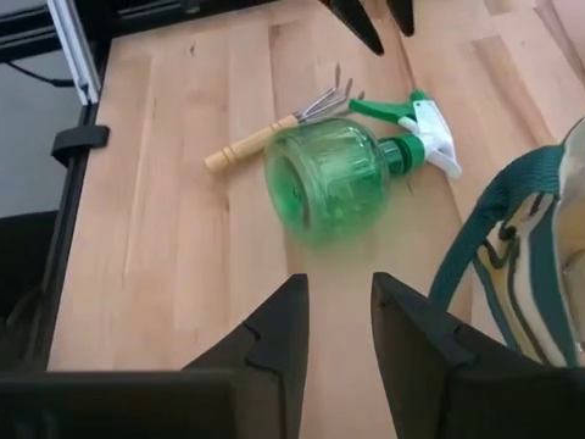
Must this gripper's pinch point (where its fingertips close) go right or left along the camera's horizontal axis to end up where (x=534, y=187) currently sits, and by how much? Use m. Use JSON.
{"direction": "right", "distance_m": 0.076}

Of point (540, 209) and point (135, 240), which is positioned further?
point (135, 240)

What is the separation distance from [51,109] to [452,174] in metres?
1.786

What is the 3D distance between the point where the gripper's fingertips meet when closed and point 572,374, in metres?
0.072

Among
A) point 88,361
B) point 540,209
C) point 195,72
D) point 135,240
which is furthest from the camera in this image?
point 195,72

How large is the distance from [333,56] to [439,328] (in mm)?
389

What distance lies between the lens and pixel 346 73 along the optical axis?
396mm

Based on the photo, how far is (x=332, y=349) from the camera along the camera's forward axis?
0.276 metres

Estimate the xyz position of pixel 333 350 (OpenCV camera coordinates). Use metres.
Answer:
(0.029, 0.092, 0.275)

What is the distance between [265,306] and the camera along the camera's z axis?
0.267ft

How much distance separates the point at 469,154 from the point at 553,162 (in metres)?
0.192

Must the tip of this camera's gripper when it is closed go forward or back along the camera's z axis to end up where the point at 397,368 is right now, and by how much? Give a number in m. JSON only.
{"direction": "back", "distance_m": 0.026}

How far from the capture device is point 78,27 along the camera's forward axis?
0.440 metres

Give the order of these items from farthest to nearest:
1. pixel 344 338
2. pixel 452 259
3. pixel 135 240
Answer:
pixel 135 240, pixel 344 338, pixel 452 259

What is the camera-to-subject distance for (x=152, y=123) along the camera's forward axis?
41.6 centimetres

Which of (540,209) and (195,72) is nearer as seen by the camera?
(540,209)

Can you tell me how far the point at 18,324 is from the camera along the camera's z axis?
315 millimetres

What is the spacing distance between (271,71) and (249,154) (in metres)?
0.117

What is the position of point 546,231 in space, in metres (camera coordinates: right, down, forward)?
(0.091, 0.004, 0.137)

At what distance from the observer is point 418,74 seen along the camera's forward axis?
37.8 cm

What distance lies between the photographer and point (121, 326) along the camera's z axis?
31.5 centimetres

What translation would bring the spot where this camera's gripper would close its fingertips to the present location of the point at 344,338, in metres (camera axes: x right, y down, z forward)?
(0.023, 0.065, 0.169)

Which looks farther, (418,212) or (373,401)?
(418,212)

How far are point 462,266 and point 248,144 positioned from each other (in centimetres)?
22.6

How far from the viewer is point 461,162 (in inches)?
12.79

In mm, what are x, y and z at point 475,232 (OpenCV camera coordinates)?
(83, 6, 176)

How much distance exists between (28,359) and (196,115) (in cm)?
26.0
